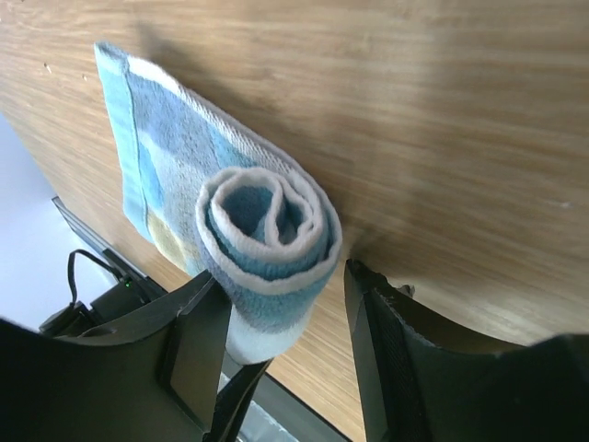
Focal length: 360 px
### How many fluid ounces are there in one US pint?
16 US fluid ounces

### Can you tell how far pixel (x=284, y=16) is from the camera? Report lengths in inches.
about 4.1 in

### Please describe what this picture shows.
The picture shows a partly rolled, patterned cloth on a wooden surface, with dark gripper fingers in the foreground.

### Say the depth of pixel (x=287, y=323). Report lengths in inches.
about 5.2 in

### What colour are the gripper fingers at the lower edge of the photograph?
The gripper fingers are black.

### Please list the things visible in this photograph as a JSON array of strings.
["partly rolled cloth", "wooden surface", "black gripper fingers", "black cable"]

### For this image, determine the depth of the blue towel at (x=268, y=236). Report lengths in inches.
about 4.4 in

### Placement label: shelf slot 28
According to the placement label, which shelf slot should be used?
The label specifies shelf slot 28.

